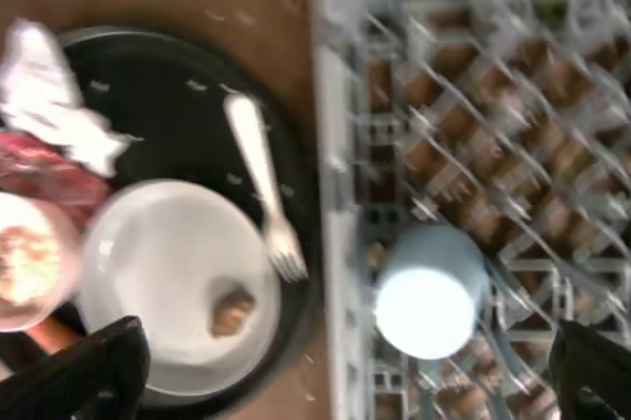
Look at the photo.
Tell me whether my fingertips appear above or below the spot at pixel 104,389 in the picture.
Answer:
above
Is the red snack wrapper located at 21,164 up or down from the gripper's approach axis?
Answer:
down
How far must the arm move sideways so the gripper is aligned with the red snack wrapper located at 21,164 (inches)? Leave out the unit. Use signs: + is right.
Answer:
-11.9
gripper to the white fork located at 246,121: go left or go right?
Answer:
left
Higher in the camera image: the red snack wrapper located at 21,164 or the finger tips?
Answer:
the red snack wrapper located at 21,164
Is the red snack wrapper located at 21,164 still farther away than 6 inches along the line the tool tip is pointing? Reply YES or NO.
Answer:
YES
